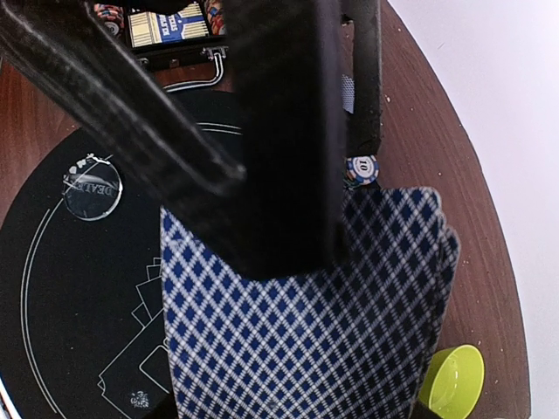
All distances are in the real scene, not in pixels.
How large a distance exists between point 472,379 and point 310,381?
39.6 centimetres

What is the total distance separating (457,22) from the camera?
41.4cm

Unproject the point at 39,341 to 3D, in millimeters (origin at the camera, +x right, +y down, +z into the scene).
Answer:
(-229, 127, 193)

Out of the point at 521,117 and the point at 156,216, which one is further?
the point at 521,117

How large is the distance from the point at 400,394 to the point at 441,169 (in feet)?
1.425

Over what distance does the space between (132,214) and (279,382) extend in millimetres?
245

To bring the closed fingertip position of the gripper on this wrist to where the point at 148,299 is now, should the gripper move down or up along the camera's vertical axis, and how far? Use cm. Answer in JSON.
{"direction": "down", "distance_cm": 3.0}

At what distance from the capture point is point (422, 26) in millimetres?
481

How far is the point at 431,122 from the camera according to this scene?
43.7 centimetres

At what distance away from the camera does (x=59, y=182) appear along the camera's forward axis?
0.235 meters

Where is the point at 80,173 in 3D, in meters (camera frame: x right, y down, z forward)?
(-0.199, -0.033, 0.243)

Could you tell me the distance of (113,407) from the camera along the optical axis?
0.202 m

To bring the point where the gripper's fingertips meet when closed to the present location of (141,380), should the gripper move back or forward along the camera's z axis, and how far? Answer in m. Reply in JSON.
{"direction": "forward", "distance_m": 0.128}

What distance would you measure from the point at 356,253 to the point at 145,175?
0.141ft

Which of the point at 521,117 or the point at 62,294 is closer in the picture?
the point at 62,294

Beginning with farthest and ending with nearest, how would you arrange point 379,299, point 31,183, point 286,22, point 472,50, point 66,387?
point 472,50 → point 31,183 → point 66,387 → point 379,299 → point 286,22

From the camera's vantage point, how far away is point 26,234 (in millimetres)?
212

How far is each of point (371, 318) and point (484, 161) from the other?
54.4cm

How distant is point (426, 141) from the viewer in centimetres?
41.8

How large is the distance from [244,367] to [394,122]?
1.363 ft

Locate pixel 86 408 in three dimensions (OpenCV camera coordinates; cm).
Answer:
(-18.6, 19.0, 19.2)

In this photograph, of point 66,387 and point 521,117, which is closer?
point 66,387

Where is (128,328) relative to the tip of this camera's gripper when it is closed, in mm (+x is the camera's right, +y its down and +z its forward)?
(-142, 56, 137)

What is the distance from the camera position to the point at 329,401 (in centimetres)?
5.8

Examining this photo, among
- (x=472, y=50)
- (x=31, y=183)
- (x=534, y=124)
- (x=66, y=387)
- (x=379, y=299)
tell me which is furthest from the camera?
(x=472, y=50)

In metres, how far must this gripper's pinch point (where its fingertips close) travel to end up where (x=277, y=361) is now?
0.040

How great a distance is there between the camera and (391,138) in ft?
1.285
